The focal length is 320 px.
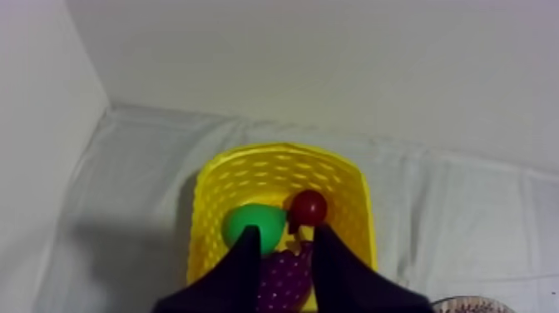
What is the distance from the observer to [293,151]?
0.394 metres

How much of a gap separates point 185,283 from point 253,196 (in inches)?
6.08

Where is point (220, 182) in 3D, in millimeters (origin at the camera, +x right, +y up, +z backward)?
(-73, -29, -393)

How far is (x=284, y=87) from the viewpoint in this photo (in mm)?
474

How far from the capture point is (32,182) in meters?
0.356

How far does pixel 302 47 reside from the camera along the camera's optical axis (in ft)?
1.340

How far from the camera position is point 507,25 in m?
0.305

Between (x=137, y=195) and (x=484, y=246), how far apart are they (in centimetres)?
56.8

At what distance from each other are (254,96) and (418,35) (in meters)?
0.260

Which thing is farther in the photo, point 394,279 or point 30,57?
point 394,279

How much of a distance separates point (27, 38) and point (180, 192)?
0.320 metres

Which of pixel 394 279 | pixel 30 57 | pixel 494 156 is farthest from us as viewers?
pixel 494 156

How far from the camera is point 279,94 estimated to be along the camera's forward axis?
48.7 centimetres

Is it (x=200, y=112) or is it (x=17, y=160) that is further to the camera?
(x=200, y=112)

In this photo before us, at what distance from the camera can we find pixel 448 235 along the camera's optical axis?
45.2 cm

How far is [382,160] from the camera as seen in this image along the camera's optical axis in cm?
51.5

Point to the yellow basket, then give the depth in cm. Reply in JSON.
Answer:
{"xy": [266, 171], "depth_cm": 42.2}

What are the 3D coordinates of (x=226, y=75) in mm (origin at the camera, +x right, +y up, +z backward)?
(-78, 125, -466)
